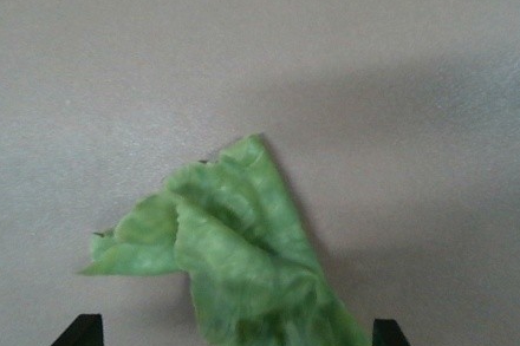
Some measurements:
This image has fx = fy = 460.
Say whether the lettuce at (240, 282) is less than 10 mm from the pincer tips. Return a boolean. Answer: False
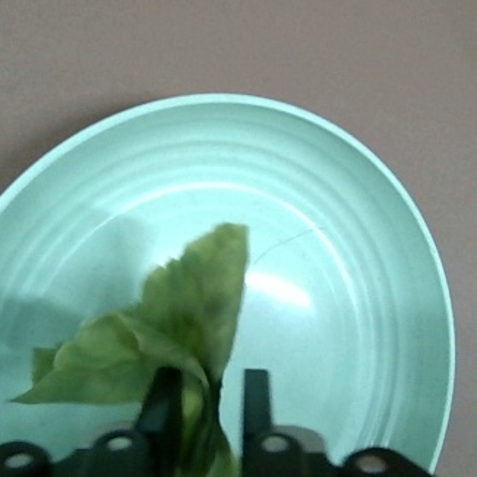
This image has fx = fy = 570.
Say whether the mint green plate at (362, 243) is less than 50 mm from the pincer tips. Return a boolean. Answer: False
